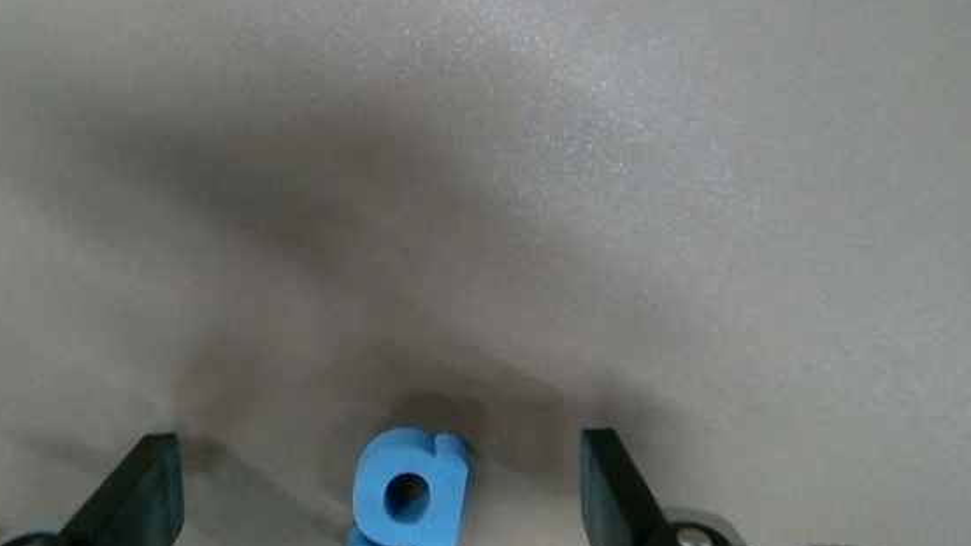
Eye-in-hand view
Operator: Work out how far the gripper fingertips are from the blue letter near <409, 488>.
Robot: Around 1.7 cm
